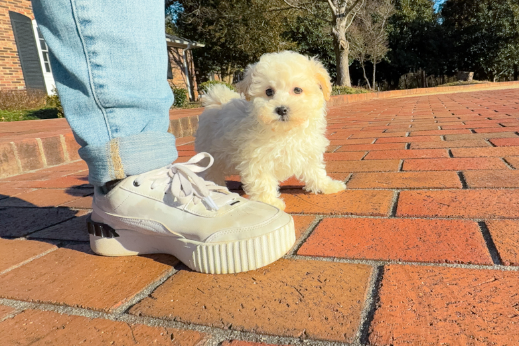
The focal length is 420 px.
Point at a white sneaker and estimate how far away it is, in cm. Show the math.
Position in the image: (188, 222)
Endpoints: (94, 208), (295, 238)
Apparent size = √((295 − 94)² + (238 − 208)²) = 203 px
Actual size ≈ 23.6 cm
Depth = focal length × actual size / apparent size = 420 × 23.6 / 203 = 48.8 cm
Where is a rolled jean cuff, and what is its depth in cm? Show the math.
Position in the image: (129, 156)
Endpoints: (88, 166), (175, 145)
Apparent size = √((175 − 88)² + (166 − 145)²) = 89 px
Actual size ≈ 10.4 cm
Depth = focal length × actual size / apparent size = 420 × 10.4 / 89 = 49.1 cm
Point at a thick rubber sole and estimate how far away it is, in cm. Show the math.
Position in the image: (196, 250)
Endpoints: (91, 242), (286, 252)
Apparent size = √((286 − 91)² + (252 − 242)²) = 195 px
Actual size ≈ 21.6 cm
Depth = focal length × actual size / apparent size = 420 × 21.6 / 195 = 46.5 cm
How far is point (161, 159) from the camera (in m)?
0.52
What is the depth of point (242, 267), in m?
0.46
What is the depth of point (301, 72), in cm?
70.6
